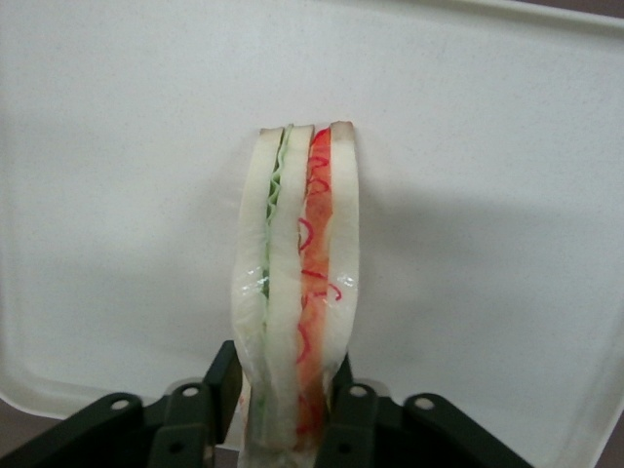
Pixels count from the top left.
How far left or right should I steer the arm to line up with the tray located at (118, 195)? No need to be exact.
9 cm to the left
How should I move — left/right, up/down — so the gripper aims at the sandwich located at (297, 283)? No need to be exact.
1 cm to the right and 4 cm up
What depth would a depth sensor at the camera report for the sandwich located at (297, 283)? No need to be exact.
14 cm
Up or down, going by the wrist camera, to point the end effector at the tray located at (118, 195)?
up
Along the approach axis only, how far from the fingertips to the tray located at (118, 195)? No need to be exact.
5 cm
